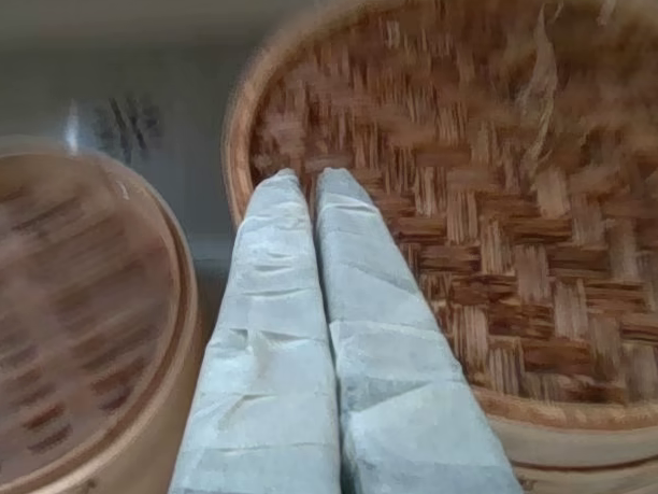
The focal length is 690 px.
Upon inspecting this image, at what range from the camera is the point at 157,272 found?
1.365 ft

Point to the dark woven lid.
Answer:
[547,198]

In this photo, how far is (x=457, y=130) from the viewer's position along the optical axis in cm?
39.1

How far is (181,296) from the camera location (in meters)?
0.394

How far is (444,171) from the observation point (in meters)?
0.377

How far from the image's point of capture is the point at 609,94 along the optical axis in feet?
1.329

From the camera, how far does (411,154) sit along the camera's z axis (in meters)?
0.380
